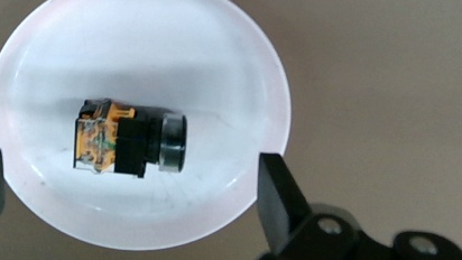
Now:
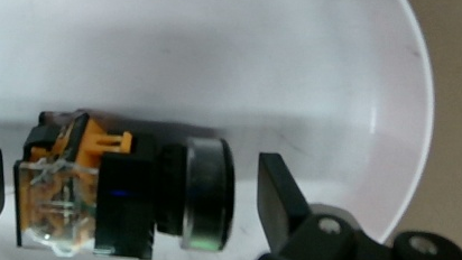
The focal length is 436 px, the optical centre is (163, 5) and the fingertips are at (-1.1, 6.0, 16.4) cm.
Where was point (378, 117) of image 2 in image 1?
[267, 101]
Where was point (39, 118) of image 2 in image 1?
[84, 102]
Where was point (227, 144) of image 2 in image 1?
[184, 116]
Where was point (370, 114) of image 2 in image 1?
[264, 100]
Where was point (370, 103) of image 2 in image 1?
[263, 94]
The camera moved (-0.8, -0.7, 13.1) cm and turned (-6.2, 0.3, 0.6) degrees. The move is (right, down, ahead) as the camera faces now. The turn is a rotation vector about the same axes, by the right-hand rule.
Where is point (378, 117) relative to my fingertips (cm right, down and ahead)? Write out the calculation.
In image 1: (267, 101)
Lens distortion: small
Without the rotation = (267, 101) rotated by (6.2, -0.3, -0.6) degrees = (264, 51)
Parallax in x = 264 - 378 = -114 px
Pixels from centre = 264 - 163 = 101 px
Depth = (focal length × move right - pixels from centre × move ahead) / parallax = (436 × (-0.8) - 101 × 13.1) / (-114) = (-348.8 - 1323.1) / (-114) = -1671.9 / (-114) = 14.7 cm
Right of the camera = (x - centre x) × depth / focal length = (378 - 163) × 14.7 / 436 = 7.2 cm
Down from the camera = (y - centre y) × depth / focal length = (117 - 5) × 14.7 / 436 = 3.8 cm
From the fingertips = (right, down, depth) - fingertips = (7.2, 3.8, 14.7) - (-1.1, 6.0, 16.4) = (8.3, -2.2, -1.7) cm
If I closed now, would that point be between the fingertips? no
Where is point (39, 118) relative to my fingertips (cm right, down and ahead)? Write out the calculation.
In image 1: (84, 102)
Lens distortion: small
Without the rotation = (84, 102) rotated by (6.2, -0.3, -0.6) degrees = (84, 54)
Parallax in y = 54 - 118 = -64 px
Pixels from centre = 54 - 5 = 49 px
Depth = (focal length × move down - pixels from centre × move ahead) / parallax = (436 × (-0.7) - 49 × 13.1) / (-64) = (-305.2 - 641.9) / (-64) = -947.1 / (-64) = 14.8 cm
Right of the camera = (x - centre x) × depth / focal length = (39 - 163) × 14.8 / 436 = -4.2 cm
Down from the camera = (y - centre y) × depth / focal length = (118 - 5) × 14.8 / 436 = 3.8 cm
From the fingertips = (right, down, depth) - fingertips = (-4.2, 3.8, 14.8) - (-1.1, 6.0, 16.4) = (-3.1, -2.2, -1.6) cm
If I closed now, would that point be between the fingertips? no
